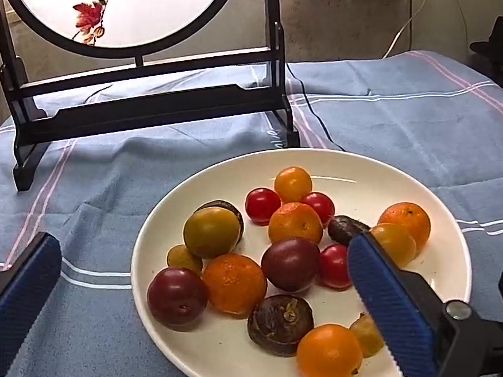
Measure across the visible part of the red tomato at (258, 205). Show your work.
Actual span: about 3.0 cm
Edges: (250, 218), (271, 189)
Span in the image = sqrt((271 - 250)^2 + (218 - 189)^2) = 36 px
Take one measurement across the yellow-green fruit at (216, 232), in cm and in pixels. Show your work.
Actual span: about 4.0 cm
Edges: (183, 232), (239, 232)
Span in the image = 239 - 183 = 56 px
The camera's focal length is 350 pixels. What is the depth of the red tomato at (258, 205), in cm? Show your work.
Depth = focal length * actual span / span in the image = 350 * 3.0 / 36 = 29.2 cm
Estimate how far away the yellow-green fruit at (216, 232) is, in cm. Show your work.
Depth = focal length * actual span / span in the image = 350 * 4.0 / 56 = 25.0 cm
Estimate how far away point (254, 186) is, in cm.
33.6
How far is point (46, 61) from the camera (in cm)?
111.6
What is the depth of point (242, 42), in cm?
111.5
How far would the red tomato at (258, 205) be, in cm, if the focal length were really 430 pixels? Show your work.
Depth = focal length * actual span / span in the image = 430 * 3.0 / 36 = 35.8 cm
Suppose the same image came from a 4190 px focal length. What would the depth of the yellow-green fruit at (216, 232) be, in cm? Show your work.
Depth = focal length * actual span / span in the image = 4190 * 4.0 / 56 = 299.3 cm
